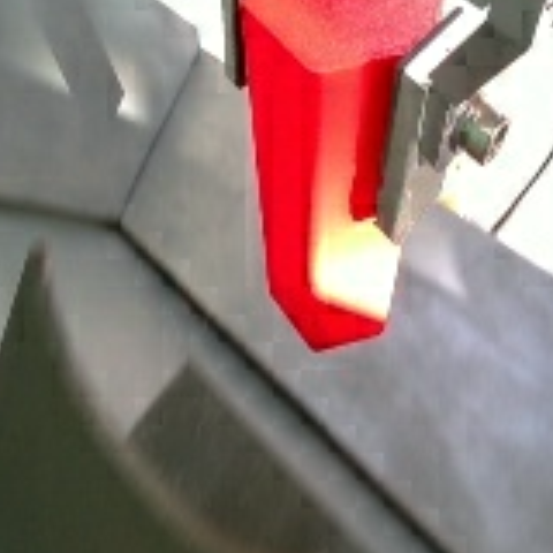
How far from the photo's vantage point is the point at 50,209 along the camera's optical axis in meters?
0.42

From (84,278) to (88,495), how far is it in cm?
24.5

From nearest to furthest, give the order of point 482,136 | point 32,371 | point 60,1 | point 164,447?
point 482,136 → point 32,371 → point 164,447 → point 60,1

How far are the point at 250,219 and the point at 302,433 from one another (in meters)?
0.16

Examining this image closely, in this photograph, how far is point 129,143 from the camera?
1.645ft

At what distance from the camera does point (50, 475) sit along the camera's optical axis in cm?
16.7

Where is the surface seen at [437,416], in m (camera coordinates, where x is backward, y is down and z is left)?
(-0.365, 0.070, -0.108)

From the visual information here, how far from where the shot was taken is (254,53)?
126mm

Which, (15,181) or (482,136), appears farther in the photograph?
(15,181)

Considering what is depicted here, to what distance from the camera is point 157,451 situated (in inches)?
9.90

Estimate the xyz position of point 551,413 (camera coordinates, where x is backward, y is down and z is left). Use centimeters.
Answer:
(-36.0, 6.9, -18.4)

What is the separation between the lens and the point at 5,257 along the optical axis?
0.34 meters

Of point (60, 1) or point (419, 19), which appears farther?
point (60, 1)

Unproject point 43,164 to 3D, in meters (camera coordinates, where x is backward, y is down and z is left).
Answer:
(-0.420, -0.066, 0.181)

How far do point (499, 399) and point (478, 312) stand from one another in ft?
0.18

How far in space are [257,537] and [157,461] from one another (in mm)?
54

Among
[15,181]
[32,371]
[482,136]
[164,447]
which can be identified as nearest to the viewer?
[482,136]

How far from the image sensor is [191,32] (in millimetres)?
606

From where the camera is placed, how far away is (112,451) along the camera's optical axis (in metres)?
0.15

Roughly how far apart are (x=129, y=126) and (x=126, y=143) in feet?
0.05

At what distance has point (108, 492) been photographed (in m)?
0.15

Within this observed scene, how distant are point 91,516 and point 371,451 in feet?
0.76

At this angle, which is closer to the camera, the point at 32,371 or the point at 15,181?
the point at 32,371
